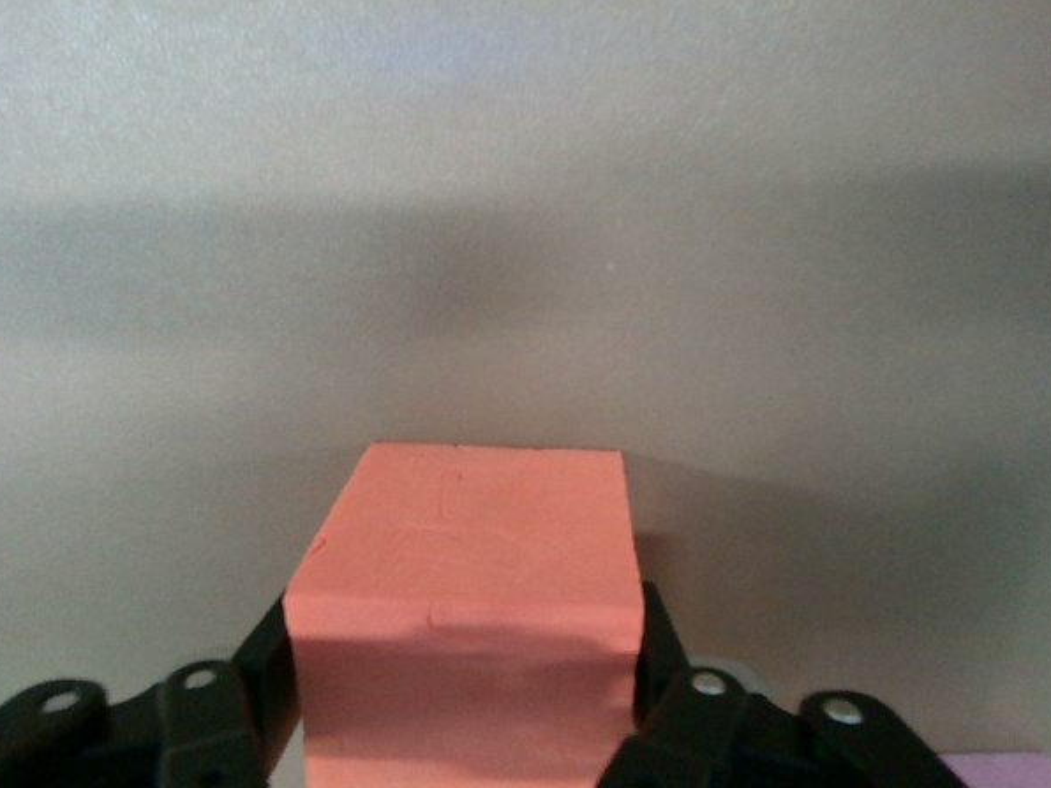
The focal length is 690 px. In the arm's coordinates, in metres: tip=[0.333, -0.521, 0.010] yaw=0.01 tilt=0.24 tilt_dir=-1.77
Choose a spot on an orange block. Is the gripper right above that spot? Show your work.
Orange block: at (466, 616)
Spot straight below the gripper: (474, 630)
Error right in the image ≈ 0.004 m
Error up in the image ≈ 0.035 m
Image right, in the arm's axes = (cos(yaw), sin(yaw)) = (cos(0.01), sin(0.01)) = (1.000, 0.010)
Image up, in the arm's axes = (-sin(yaw), cos(yaw)) = (-0.010, 1.000)
Move = error right × image right + error up × image up = 0.004 × (1.000, 0.010) + 0.035 × (-0.010, 1.000) = (0.004, 0.035) m
New position = tip + move = (0.333, -0.521) + (0.004, 0.035) = (0.337, -0.486) m
Distance to move = √(0.004² + 0.035²) = 0.035 m
Lined up (within 0.02 m)? 0.035 ≥ 0.02, so no
